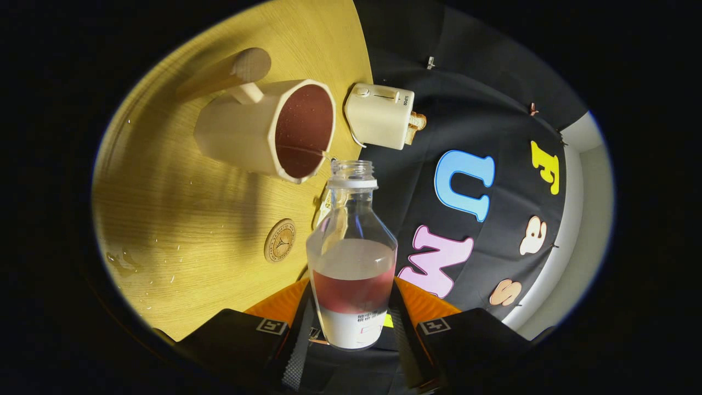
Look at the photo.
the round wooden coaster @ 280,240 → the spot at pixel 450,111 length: 36.7 in.
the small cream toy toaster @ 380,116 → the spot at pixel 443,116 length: 21.4 in.
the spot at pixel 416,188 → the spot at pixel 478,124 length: 21.1 in.
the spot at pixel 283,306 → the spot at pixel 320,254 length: 1.9 in.
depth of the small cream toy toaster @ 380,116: 14.5 in.
